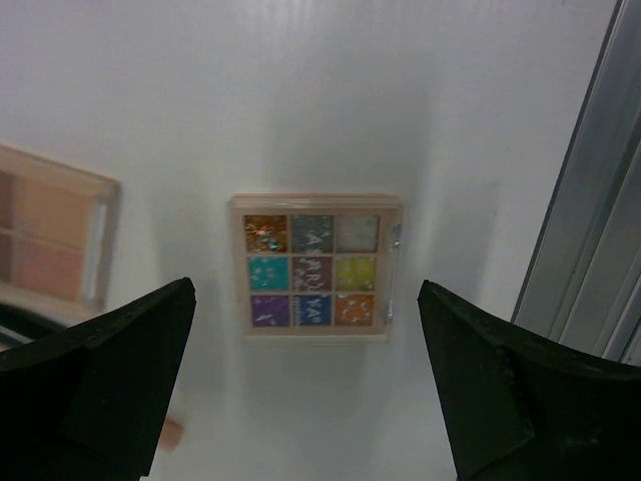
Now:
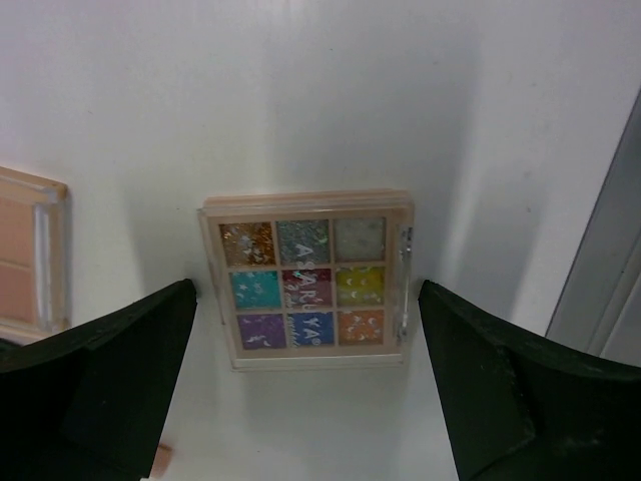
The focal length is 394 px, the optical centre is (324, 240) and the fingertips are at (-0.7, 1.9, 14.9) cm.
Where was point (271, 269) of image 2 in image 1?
[283, 256]
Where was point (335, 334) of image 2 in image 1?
[332, 315]
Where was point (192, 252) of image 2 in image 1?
[218, 239]
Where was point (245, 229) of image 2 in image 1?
[265, 221]
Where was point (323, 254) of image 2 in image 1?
[327, 244]
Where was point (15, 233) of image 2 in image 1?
[73, 221]
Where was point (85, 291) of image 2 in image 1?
[122, 272]
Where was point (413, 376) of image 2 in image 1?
[396, 355]
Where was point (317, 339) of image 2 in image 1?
[318, 317]
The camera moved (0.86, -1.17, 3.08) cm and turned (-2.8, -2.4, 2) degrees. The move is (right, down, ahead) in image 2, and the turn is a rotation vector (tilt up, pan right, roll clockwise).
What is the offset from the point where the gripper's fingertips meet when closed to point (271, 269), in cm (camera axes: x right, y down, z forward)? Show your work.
Same point in image 1: (283, 256)
Lens distortion: small
Corrected for the turn = (283, 256) rotated by (2.8, 2.4, -2) degrees = (300, 238)
Shift in y = 238 - 269 = -31 px
Pixels from centre = 238 - 240 = -2 px
Depth = (focal length · move down - pixels from centre · move ahead) / shift = (394 · (-1.17) - (-2) · 3.08) / (-31) = (-460.98 - (-6.16)) / (-31) = -454.82 / (-31) = 14.7 cm
Right of the camera = (x - centre x) · depth / focal length = (271 - 324) · 14.7 / 394 = -2.0 cm
Down from the camera = (y - centre y) · depth / focal length = (269 - 240) · 14.7 / 394 = 1.1 cm
Offset = (right, down, depth) - fingertips = (-2.0, 1.1, 14.7) - (-0.7, 1.9, 14.9) = (-1.3, -0.8, -0.2) cm
Between the fingers? yes
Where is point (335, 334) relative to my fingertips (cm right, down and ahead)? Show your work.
Same point in image 1: (332, 315)
Lens distortion: small
Corrected for the turn = (332, 315) rotated by (2.8, 2.4, -2) degrees = (351, 295)
Shift in y = 295 - 334 = -39 px
Pixels from centre = 295 - 240 = 55 px
Depth = (focal length · move down - pixels from centre · move ahead) / shift = (394 · (-1.17) - 55 · 3.08) / (-39) = (-460.98 - 169.4) / (-39) = -630.38 / (-39) = 16.2 cm
Right of the camera = (x - centre x) · depth / focal length = (335 - 324) · 16.2 / 394 = 0.5 cm
Down from the camera = (y - centre y) · depth / focal length = (334 - 240) · 16.2 / 394 = 3.9 cm
Offset = (right, down, depth) - fingertips = (0.5, 3.9, 16.2) - (-0.7, 1.9, 14.9) = (1.2, 2.0, 1.3) cm
Between the fingers? no
